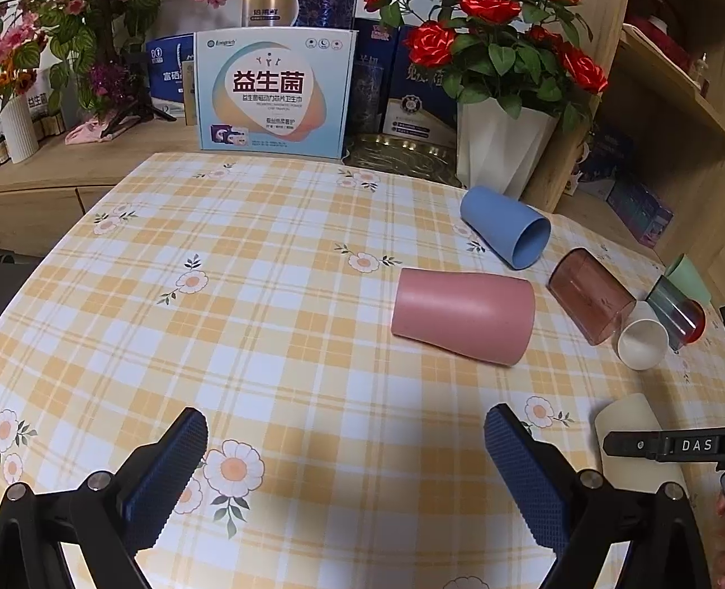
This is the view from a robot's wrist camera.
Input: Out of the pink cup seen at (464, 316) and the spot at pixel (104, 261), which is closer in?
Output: The pink cup seen at (464, 316)
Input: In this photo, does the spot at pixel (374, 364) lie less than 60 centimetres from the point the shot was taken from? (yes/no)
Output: Yes
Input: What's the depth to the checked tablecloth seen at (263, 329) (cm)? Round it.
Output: 27 centimetres
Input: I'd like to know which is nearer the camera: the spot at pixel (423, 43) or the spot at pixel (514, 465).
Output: The spot at pixel (514, 465)
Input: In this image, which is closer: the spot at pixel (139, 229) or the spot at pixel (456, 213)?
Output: The spot at pixel (139, 229)
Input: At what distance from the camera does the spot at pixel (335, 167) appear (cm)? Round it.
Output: 50 centimetres
